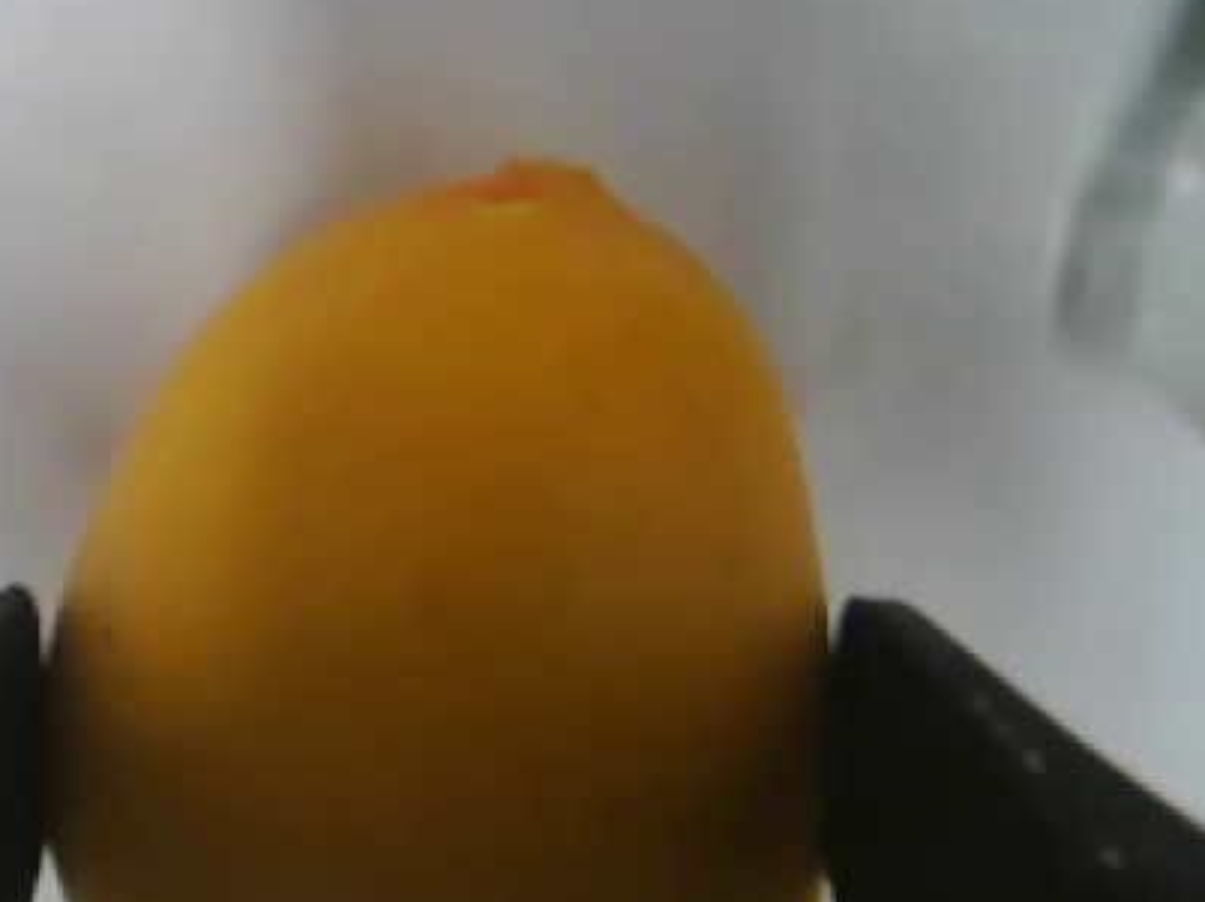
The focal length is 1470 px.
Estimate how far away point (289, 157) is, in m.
0.138
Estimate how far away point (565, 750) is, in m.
0.099
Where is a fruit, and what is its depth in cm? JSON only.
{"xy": [442, 648], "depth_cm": 10.0}
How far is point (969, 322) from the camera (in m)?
0.149
